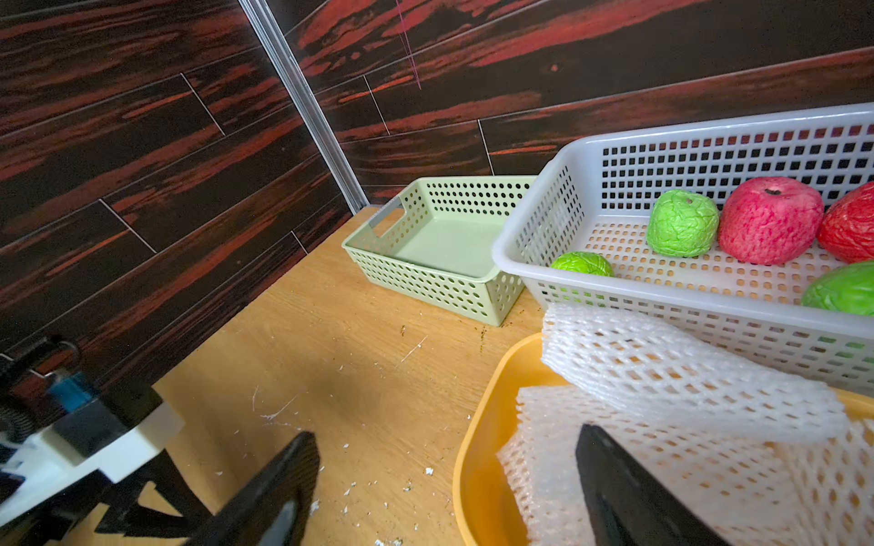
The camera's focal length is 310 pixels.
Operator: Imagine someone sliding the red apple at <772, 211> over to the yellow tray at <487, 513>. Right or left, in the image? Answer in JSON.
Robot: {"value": "left"}
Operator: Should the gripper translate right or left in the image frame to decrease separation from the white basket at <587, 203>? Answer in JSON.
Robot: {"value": "right"}
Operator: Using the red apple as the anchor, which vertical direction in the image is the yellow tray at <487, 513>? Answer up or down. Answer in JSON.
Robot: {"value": "down"}
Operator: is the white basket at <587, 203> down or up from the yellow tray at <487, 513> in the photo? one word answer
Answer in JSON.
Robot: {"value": "up"}
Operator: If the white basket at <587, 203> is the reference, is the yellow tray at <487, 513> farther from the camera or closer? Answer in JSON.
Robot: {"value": "closer"}
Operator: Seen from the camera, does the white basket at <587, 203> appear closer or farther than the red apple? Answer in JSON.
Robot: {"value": "farther"}
